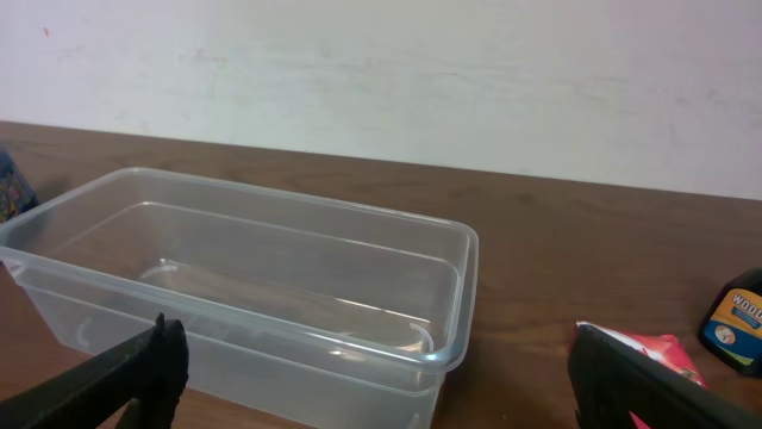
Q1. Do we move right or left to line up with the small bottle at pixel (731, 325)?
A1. Right.

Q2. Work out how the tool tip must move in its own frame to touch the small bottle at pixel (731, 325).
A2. Right by 0.27 meters, then down by 0.13 meters, then forward by 0.16 meters.

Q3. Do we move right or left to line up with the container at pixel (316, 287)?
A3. Left.

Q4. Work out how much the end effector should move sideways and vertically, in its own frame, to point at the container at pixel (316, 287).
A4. Left by 0.06 meters, then down by 0.14 meters.

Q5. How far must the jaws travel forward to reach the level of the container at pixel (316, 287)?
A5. Around 0.22 meters.

